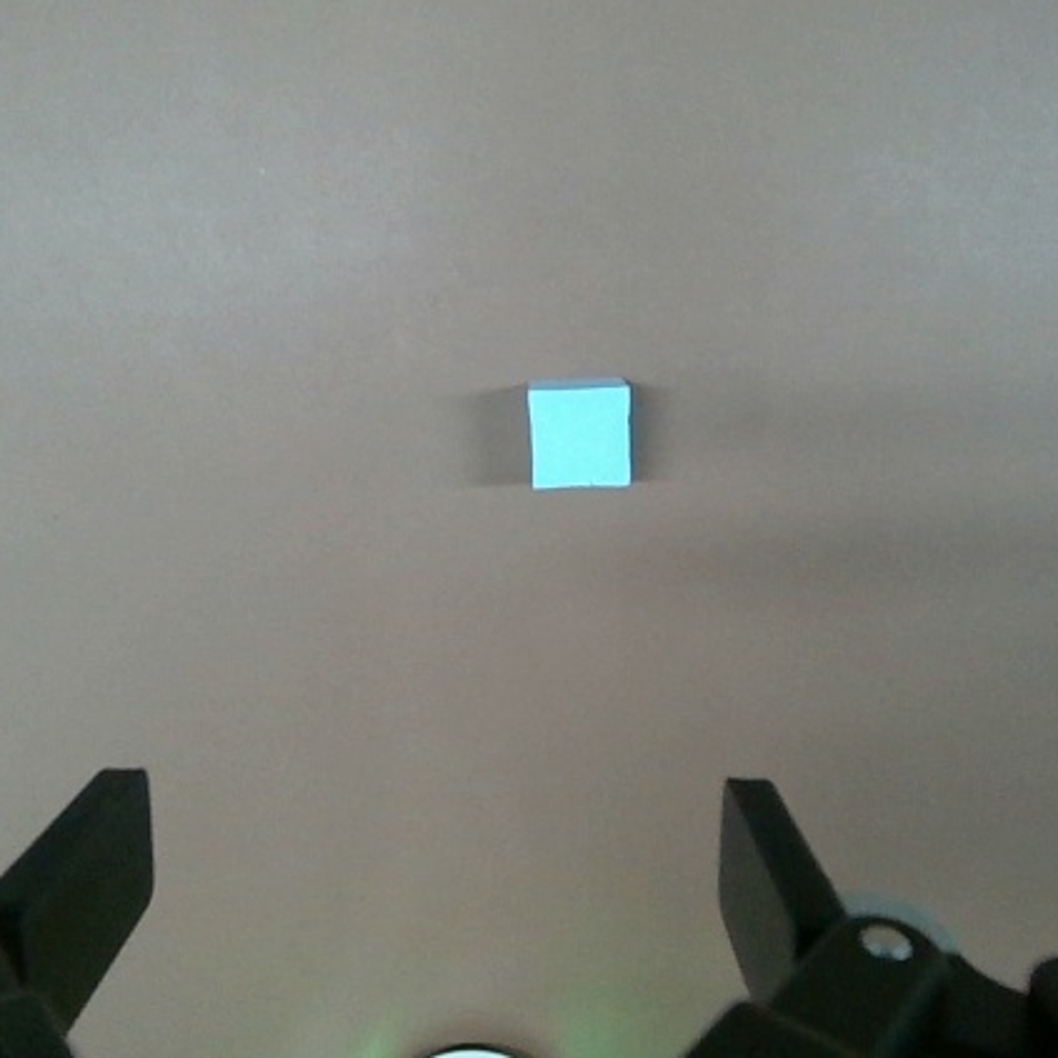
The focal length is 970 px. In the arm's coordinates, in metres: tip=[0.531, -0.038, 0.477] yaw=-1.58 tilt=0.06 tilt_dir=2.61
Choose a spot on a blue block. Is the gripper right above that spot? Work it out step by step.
Blue block: pixel (576, 418)
Where the gripper would land: (503, 463)
Error right in the picture ≈ 0.046 m
Error up in the picture ≈ 0.032 m
Picture right, in the arm's axes = (cos(yaw), sin(yaw)) = (cos(-1.58), sin(-1.58)) = (-0.009, -1.000)
Picture up, in the arm's axes = (-sin(yaw), cos(yaw)) = (1.000, -0.009)
Move = error right · picture right + error up · picture up = 0.046 · (-0.009, -1.000) + 0.032 · (1.000, -0.009) = (0.032, -0.046) m
Target = tip + move = (0.531, -0.038) + (0.032, -0.046) = (0.563, -0.084) m
Length of the move = √(0.032² + (-0.046)²) = 0.056 m
Lined up (within 0.02 m)? 0.056 ≥ 0.02, so no
